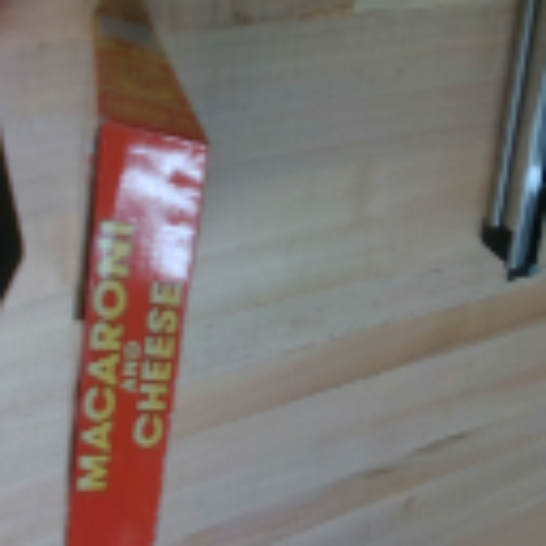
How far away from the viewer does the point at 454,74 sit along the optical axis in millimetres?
404

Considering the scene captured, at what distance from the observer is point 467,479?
1.828 ft

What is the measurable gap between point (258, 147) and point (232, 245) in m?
0.057

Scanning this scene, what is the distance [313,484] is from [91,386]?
0.316 meters

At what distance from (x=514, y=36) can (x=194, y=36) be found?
0.249 metres

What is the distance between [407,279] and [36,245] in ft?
0.943

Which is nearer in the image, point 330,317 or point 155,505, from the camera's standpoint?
point 155,505

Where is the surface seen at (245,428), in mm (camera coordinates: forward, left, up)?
(442, 24, -99)

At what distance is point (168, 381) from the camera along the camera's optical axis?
223mm

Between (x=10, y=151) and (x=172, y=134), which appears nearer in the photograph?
(x=172, y=134)

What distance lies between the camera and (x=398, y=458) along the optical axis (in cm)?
51.1

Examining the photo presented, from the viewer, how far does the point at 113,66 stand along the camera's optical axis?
0.822 ft

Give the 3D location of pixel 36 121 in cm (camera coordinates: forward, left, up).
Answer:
(33.3, 14.9, 7.0)

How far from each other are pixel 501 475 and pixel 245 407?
316mm

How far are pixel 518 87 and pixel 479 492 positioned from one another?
328mm

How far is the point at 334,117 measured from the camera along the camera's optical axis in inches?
15.11

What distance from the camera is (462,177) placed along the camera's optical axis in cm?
43.5

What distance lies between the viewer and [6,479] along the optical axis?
39.6 cm

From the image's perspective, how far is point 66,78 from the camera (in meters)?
0.332

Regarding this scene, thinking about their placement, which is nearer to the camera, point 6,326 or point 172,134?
point 172,134

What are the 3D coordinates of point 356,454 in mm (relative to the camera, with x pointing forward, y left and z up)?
(491, -77, -127)
